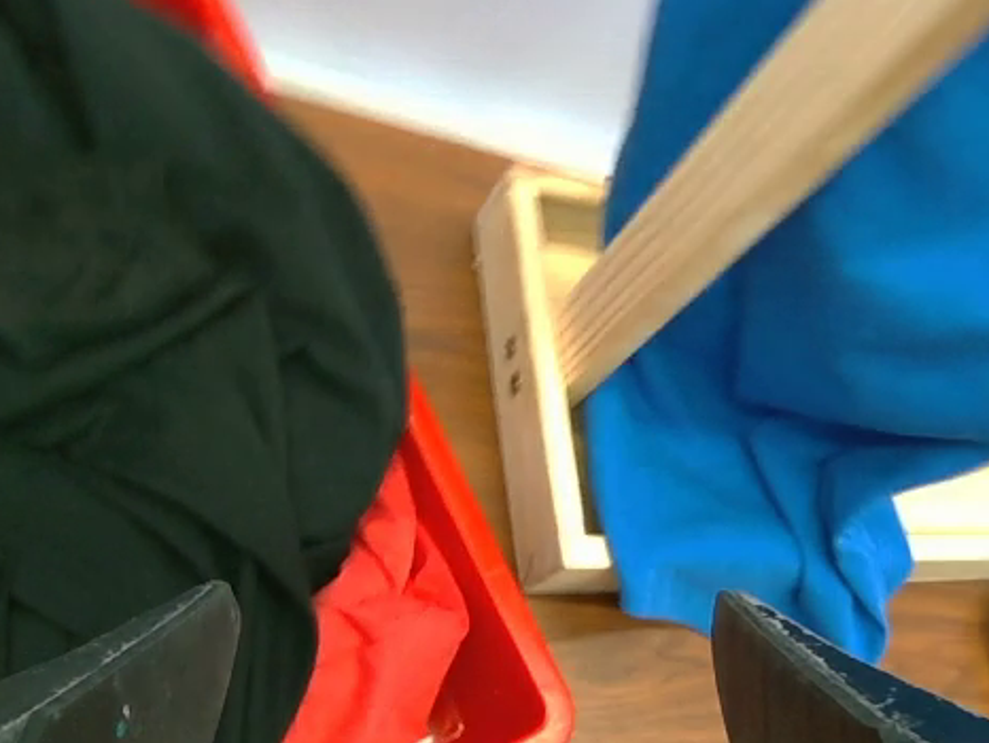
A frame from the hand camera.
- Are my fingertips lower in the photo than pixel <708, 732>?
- no
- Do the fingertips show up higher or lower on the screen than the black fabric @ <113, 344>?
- lower
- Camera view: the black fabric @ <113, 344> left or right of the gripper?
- left
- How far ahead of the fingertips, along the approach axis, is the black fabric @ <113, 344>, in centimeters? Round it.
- approximately 15 cm
